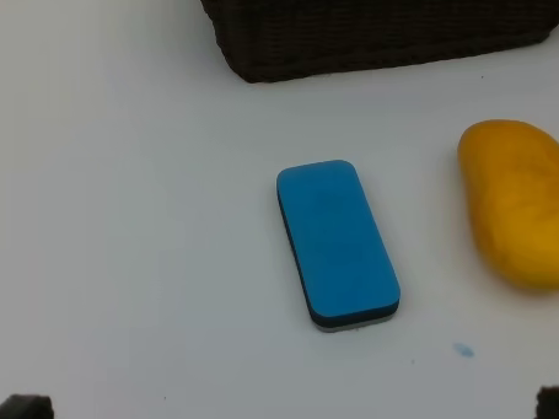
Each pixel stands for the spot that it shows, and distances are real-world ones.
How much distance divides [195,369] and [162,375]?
0.017m

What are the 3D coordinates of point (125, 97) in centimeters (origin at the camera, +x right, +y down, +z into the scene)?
(-10.6, -7.7, 51.5)

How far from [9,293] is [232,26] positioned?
213mm

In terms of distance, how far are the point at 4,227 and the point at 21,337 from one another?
79mm

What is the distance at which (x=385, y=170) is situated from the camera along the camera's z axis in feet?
1.541

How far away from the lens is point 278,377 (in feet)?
1.266

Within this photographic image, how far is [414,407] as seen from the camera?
1.228ft

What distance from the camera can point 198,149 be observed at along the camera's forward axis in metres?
0.485

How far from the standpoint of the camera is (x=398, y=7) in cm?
48.4

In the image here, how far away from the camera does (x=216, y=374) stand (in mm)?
388

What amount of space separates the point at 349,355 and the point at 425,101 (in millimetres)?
196

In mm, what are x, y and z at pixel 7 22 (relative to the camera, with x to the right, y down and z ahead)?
(-205, -141, 567)

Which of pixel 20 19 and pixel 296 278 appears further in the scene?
pixel 20 19

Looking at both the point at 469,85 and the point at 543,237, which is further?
the point at 469,85

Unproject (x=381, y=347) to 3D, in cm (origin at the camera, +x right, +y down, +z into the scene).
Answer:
(5.4, 7.3, 39.5)

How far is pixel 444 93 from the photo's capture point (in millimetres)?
508

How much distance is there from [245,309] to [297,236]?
0.166ft

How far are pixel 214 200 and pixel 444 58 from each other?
19.6 cm

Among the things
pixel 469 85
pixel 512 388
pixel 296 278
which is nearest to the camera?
pixel 512 388

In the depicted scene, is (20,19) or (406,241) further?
(20,19)

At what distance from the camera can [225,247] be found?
0.437 meters

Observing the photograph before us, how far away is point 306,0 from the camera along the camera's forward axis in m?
0.467

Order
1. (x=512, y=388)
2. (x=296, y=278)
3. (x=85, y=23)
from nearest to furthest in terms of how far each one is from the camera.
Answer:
(x=512, y=388) → (x=296, y=278) → (x=85, y=23)
